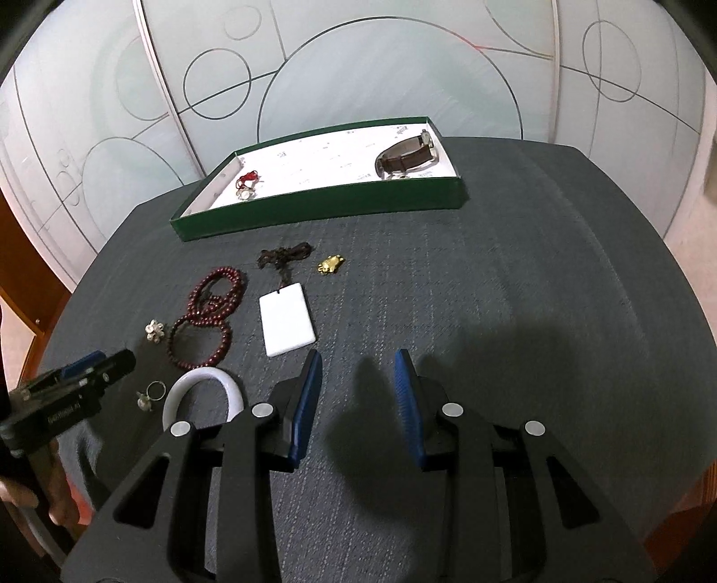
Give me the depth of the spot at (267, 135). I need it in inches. 17.3
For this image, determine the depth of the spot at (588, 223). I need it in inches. 8.2
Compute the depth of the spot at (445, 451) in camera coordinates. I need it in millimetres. 64
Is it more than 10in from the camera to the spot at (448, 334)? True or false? false
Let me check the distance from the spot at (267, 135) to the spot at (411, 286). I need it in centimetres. 43.3
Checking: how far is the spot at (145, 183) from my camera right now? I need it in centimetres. 50.6
